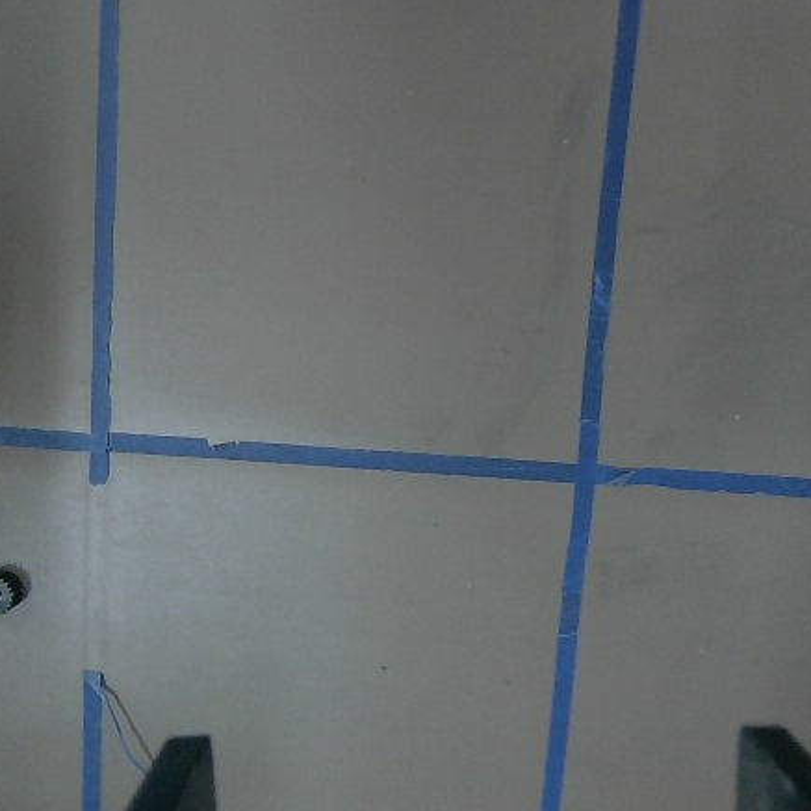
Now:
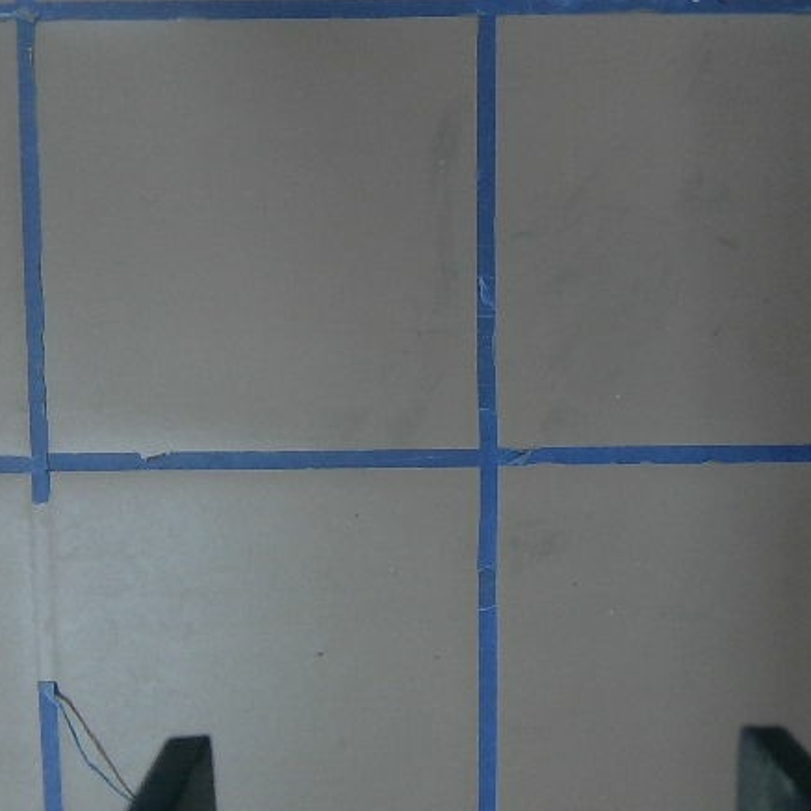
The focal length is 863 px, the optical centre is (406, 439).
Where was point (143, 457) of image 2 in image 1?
[210, 444]
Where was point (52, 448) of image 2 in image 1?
[114, 426]
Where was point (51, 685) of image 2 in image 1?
[96, 675]
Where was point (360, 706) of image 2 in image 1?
[423, 726]
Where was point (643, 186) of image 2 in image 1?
[790, 184]
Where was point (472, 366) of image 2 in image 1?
[577, 373]
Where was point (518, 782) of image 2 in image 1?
out of view
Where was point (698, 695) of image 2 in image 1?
hidden
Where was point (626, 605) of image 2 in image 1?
[721, 646]
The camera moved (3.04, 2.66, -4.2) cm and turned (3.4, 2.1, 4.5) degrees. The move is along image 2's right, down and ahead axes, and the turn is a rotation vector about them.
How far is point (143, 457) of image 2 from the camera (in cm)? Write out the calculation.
Same point in image 1: (210, 444)
Lens distortion: small
With the camera's turn undone = (210, 444) rotated by (-3.4, -2.1, -4.5) degrees = (179, 512)
Parallax in y = 512 - 457 = 55 px
Pixels from centre = 512 - 439 = 73 px
Depth = (focal length · move down - pixels from centre · move ahead) / parallax = (863 · 2.66 - 73 · (-4.2)) / 55 = (2295.58 - (-306.6)) / 55 = 2602.18 / 55 = 47.3 cm
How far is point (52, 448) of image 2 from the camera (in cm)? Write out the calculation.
Same point in image 1: (114, 426)
Lens distortion: small
With the camera's turn undone = (114, 426) rotated by (-3.4, -2.1, -4.5) degrees = (80, 502)
Parallax in y = 502 - 448 = 54 px
Pixels from centre = 502 - 439 = 63 px
Depth = (focal length · move down - pixels from centre · move ahead) / parallax = (863 · 2.66 - 63 · (-4.2)) / 54 = (2295.58 - (-264.6)) / 54 = 2560.18 / 54 = 47.4 cm
